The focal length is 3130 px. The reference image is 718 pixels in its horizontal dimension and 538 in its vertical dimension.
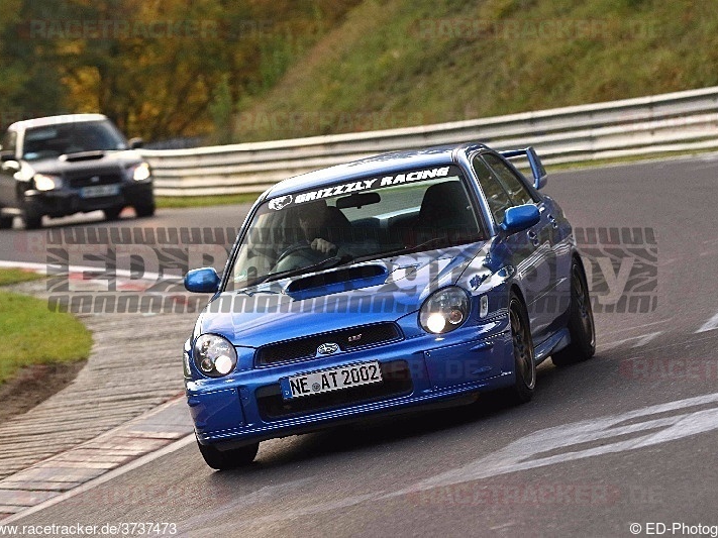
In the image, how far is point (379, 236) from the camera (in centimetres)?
1752

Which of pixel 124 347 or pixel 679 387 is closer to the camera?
pixel 679 387

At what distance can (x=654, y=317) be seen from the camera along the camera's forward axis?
71.6ft

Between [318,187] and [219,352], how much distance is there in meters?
2.56

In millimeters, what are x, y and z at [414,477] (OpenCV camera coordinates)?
(242, 911, 13665)

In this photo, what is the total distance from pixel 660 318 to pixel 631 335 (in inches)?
35.8

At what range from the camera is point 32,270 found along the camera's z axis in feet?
124

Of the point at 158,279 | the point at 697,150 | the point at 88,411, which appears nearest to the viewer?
the point at 88,411

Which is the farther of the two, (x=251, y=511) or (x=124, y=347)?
(x=124, y=347)

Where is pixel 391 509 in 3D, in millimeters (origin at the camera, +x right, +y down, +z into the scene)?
(130, 964, 12578)

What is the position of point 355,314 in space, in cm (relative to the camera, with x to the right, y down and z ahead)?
(-2, 23, 1555)

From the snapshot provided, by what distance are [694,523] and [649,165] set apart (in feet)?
114

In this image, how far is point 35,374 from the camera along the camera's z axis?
24.0 metres

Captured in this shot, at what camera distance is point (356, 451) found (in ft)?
51.5

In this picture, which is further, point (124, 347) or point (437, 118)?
point (437, 118)

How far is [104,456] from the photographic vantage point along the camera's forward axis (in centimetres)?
1825

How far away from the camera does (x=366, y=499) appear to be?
13180mm

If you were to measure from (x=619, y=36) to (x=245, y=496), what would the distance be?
4759 centimetres

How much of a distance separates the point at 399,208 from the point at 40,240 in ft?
88.5

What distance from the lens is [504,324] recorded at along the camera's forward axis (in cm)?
1560

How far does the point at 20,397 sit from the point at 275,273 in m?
5.56

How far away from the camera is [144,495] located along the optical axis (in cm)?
1561

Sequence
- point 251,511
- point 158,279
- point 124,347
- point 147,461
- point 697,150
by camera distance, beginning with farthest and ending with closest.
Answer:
point 697,150
point 158,279
point 124,347
point 147,461
point 251,511
